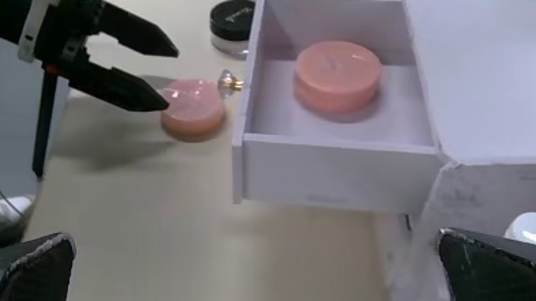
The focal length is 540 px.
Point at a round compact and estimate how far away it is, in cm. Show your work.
Pixel: (338, 74)
Endpoints: (295, 77), (379, 77)
Size in the image = 379 - 295 = 84 px
Actual size ≈ 4.9 cm
Depth = focal length × actual size / size in the image = 540 × 4.9 / 84 = 31.5 cm
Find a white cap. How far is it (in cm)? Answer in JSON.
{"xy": [532, 228], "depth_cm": 21.6}
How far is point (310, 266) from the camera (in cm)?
32.9
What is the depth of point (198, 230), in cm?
35.2
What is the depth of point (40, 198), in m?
0.377
